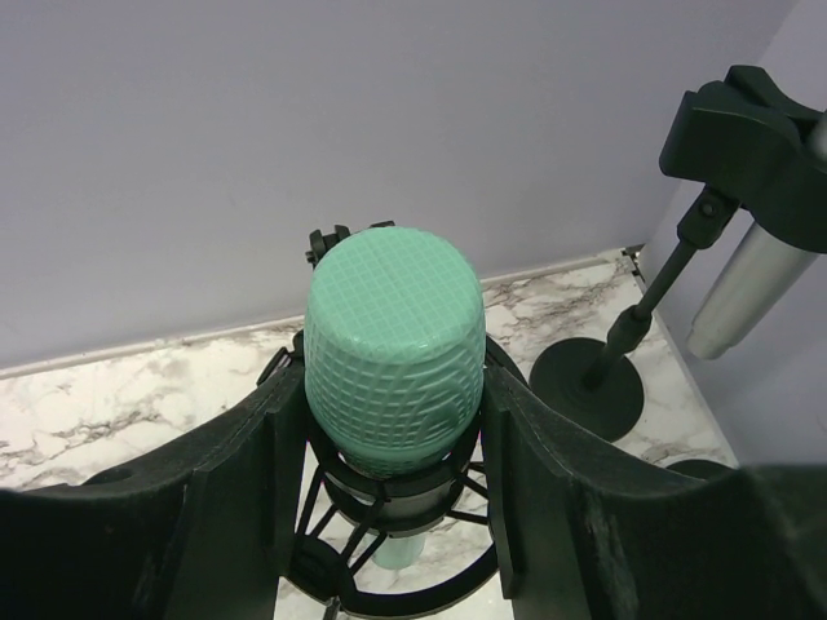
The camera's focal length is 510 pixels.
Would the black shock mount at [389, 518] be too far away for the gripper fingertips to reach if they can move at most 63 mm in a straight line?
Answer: no
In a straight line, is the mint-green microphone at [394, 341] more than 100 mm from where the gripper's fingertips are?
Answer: no
